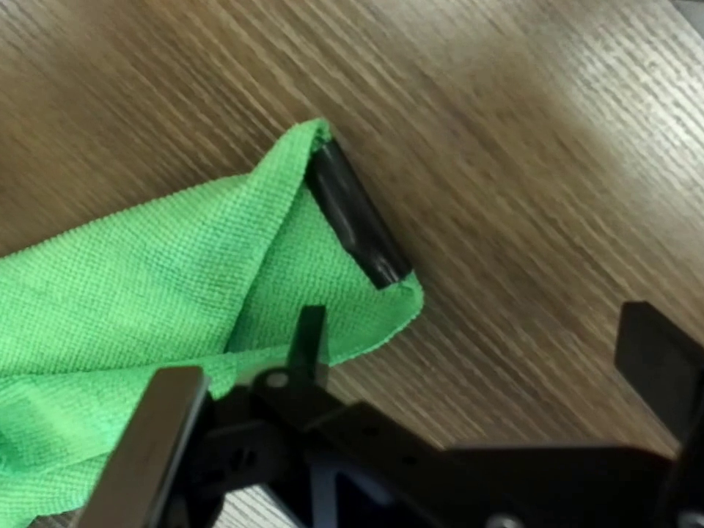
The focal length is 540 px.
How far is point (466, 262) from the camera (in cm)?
17.9
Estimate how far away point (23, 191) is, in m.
0.181
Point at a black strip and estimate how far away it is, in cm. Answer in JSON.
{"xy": [358, 213], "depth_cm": 17.1}
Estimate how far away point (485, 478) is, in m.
0.080
